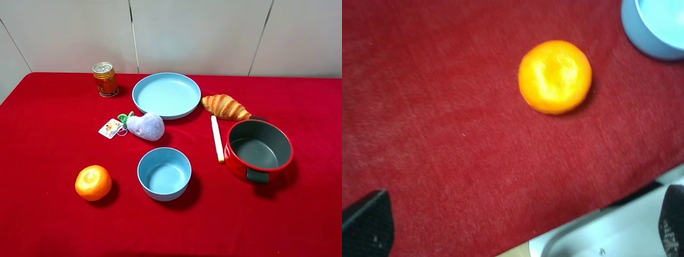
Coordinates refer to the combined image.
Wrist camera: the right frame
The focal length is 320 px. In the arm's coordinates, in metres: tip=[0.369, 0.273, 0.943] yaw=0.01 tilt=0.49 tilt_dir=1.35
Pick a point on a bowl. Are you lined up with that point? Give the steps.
Bowl: at (641, 40)
Going straight down, the gripper lands at: (493, 174)
Error right in the image: about 0.157 m
Error up in the image: about 0.140 m
Image right, in the arm's axes = (cos(yaw), sin(yaw)) = (cos(0.01), sin(0.01)) = (1.000, 0.010)
Image up, in the arm's axes = (-sin(yaw), cos(yaw)) = (-0.010, 1.000)
Move = error right * image right + error up * image up = 0.157 * (1.000, 0.010) + 0.140 * (-0.010, 1.000) = (0.156, 0.142) m
New position = tip + move = (0.369, 0.273) + (0.156, 0.142) = (0.525, 0.415) m
Length of the move = sqrt(0.156^2 + 0.142^2) = 0.211 m
Lined up (within 0.02 m)? 0.211 >= 0.02, so no
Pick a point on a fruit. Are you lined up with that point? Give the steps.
Fruit: at (555, 76)
Going straight down, the gripper lands at: (493, 174)
Error right in the image: about 0.057 m
Error up in the image: about 0.094 m
Image right, in the arm's axes = (cos(yaw), sin(yaw)) = (cos(0.01), sin(0.01)) = (1.000, 0.010)
Image up, in the arm's axes = (-sin(yaw), cos(yaw)) = (-0.010, 1.000)
Move = error right * image right + error up * image up = 0.057 * (1.000, 0.010) + 0.094 * (-0.010, 1.000) = (0.056, 0.095) m
New position = tip + move = (0.369, 0.273) + (0.056, 0.095) = (0.425, 0.368) m
Length of the move = sqrt(0.056^2 + 0.095^2) = 0.110 m
Lined up (within 0.02 m)? 0.110 >= 0.02, so no
